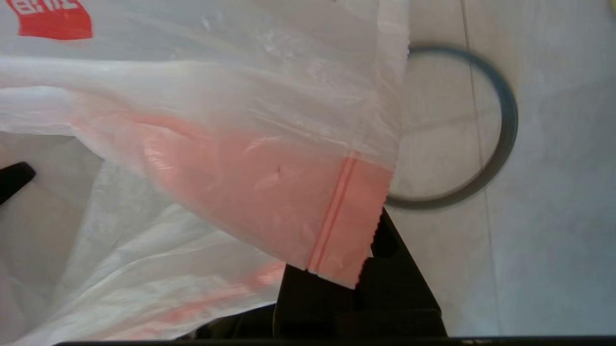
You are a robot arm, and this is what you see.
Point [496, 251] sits 519 mm from the camera.
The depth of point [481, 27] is 397 mm.
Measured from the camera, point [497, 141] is 450 mm away.
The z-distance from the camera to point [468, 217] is 503 mm.
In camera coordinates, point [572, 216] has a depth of 477 mm.
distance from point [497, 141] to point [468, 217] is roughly 132 mm
